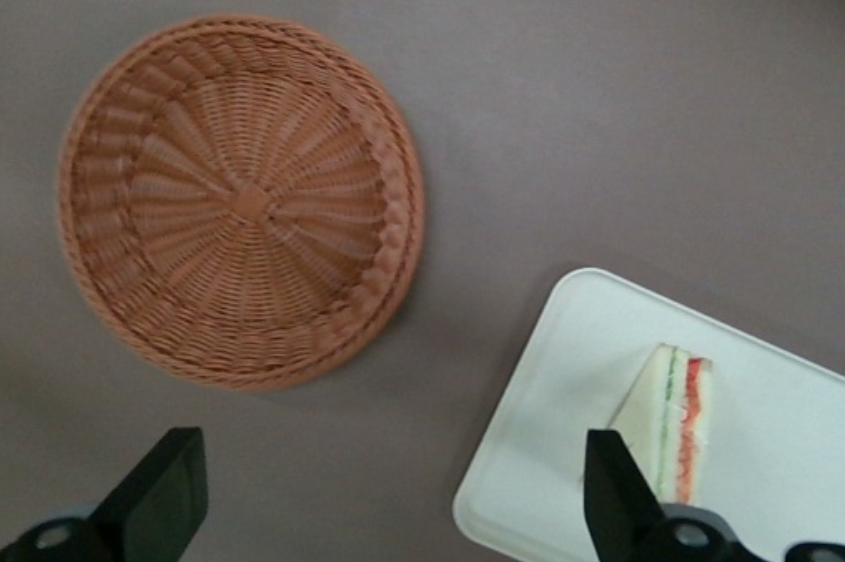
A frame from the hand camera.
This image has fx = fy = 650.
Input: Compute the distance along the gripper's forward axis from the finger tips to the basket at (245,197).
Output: It's 0.389 metres.
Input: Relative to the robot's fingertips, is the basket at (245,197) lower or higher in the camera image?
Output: In the camera image, the basket at (245,197) appears higher than the robot's fingertips.
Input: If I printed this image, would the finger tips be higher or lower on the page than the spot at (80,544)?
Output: The finger tips are higher in the image.
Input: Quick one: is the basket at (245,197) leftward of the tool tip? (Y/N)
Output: Y
